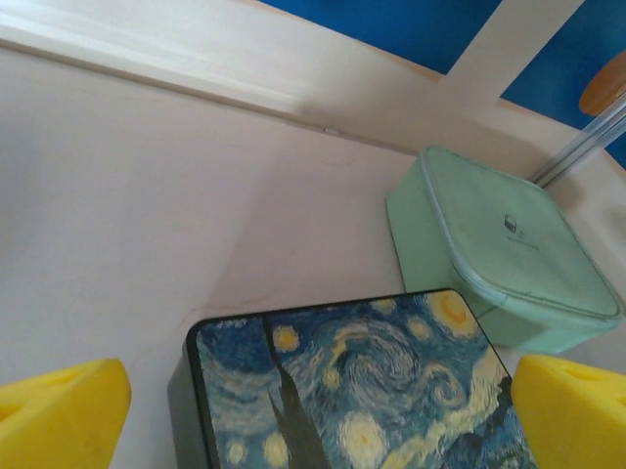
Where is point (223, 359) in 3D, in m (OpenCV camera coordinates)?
(-0.051, 0.071, 0.217)

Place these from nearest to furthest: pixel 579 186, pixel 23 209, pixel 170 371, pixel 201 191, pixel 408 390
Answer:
pixel 408 390
pixel 170 371
pixel 23 209
pixel 201 191
pixel 579 186

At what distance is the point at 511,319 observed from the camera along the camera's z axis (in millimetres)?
397

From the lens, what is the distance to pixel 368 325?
0.904 ft

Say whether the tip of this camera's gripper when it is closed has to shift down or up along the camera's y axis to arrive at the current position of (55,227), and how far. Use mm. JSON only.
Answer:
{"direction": "up", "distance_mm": 40}

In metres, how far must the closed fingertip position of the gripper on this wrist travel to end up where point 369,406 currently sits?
0.165

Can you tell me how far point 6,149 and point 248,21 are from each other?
29.8 centimetres

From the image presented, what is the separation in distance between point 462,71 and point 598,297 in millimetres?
372

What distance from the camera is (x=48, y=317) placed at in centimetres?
27.1

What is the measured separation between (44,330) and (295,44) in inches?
16.90

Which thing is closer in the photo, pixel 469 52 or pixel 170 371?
pixel 170 371

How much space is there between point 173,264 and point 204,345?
14.1 cm

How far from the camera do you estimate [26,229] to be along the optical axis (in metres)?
0.303

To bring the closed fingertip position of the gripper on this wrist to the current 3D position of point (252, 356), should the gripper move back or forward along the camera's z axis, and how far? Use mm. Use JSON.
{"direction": "forward", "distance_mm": 132}

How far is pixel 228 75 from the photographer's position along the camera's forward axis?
1.696ft

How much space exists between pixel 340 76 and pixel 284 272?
1.057 ft

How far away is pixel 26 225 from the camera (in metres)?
0.305

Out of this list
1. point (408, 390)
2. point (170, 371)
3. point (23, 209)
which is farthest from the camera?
point (23, 209)

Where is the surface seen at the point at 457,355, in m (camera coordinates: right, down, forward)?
(0.111, 0.094, 0.295)

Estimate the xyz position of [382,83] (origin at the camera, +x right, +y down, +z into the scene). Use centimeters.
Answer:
(10.5, -22.7, 57.9)

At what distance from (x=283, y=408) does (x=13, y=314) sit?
0.201 metres

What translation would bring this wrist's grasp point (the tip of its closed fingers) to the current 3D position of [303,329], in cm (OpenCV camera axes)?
(-0.8, 2.8, 15.8)

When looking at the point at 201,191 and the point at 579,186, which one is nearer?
the point at 201,191

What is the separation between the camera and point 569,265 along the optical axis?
18.16 inches

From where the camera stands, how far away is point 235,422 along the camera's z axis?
199 mm

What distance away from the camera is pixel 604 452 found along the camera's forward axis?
0.216ft

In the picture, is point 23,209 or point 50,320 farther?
point 23,209
